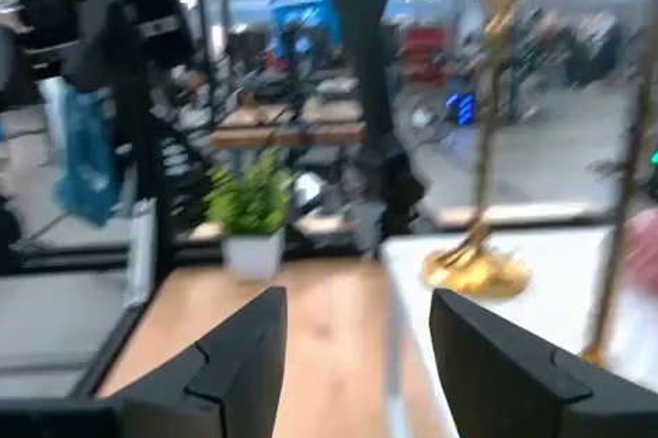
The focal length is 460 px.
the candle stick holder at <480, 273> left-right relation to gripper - right
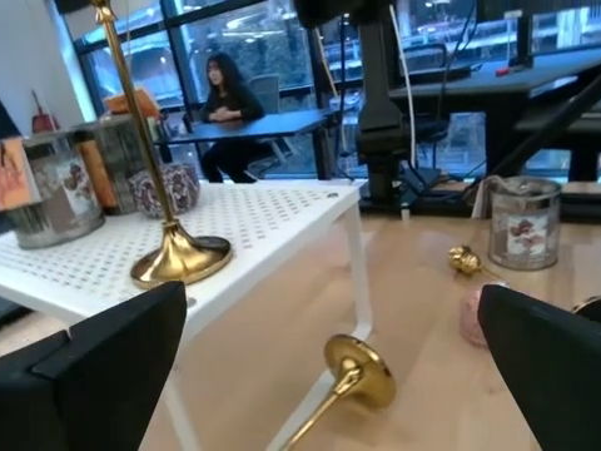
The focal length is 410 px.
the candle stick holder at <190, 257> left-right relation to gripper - left
